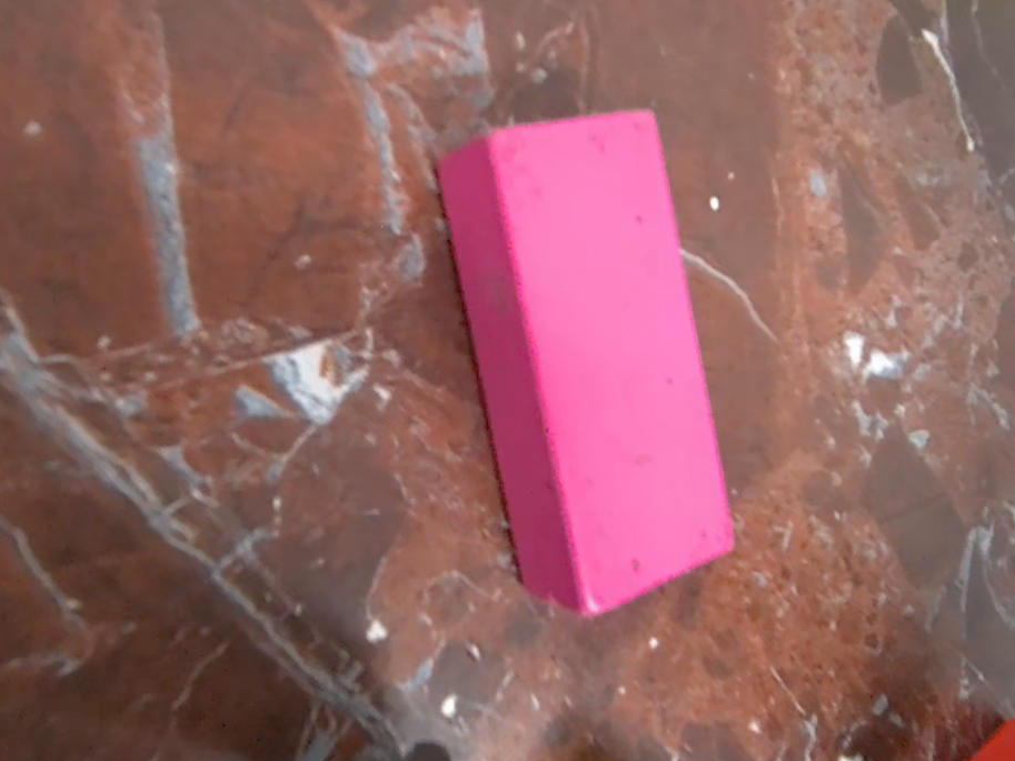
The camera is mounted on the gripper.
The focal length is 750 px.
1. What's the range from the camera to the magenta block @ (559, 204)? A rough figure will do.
4 inches
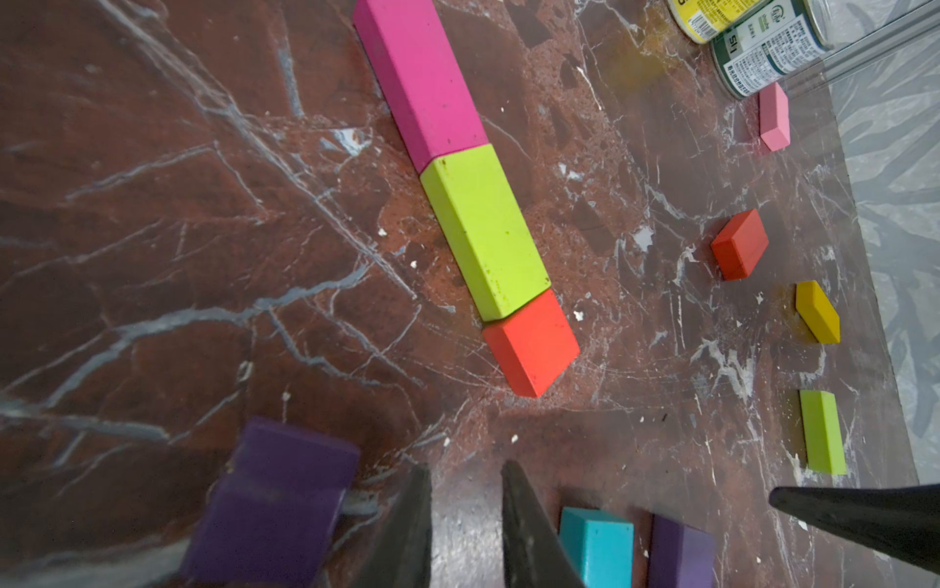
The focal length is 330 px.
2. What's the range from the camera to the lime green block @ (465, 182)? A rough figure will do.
5 inches
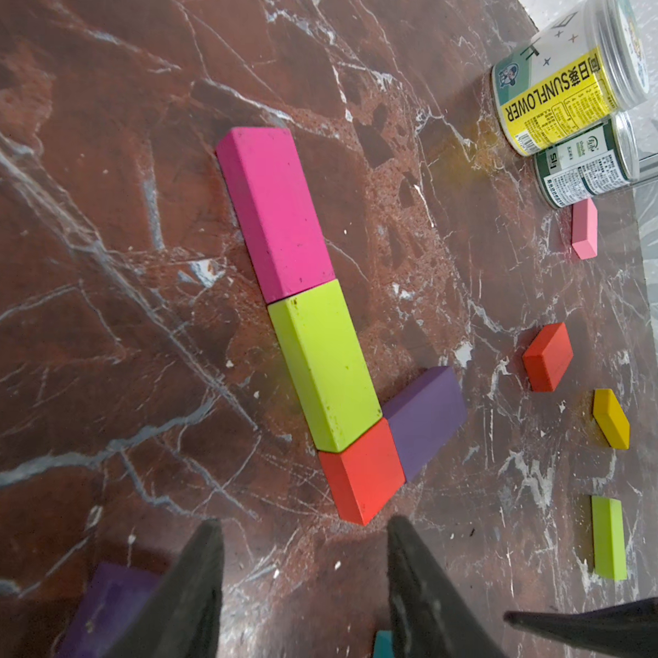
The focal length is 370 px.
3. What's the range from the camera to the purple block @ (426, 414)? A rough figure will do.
7 inches
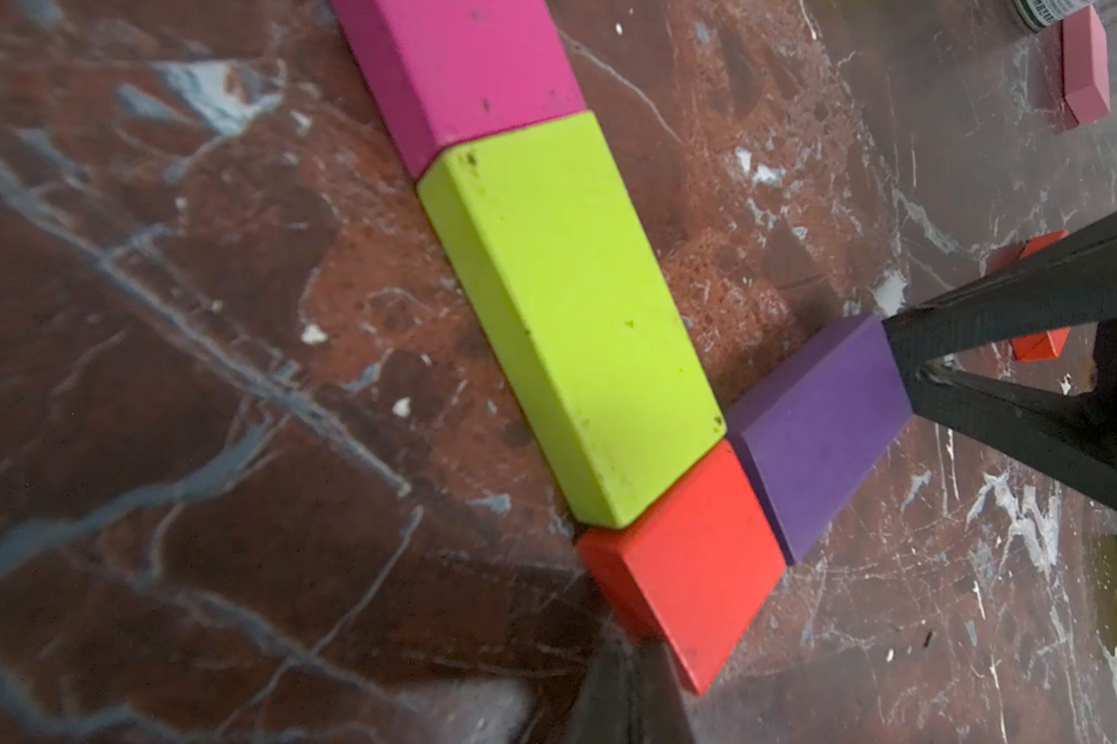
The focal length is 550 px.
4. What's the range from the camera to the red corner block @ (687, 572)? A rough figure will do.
4 inches
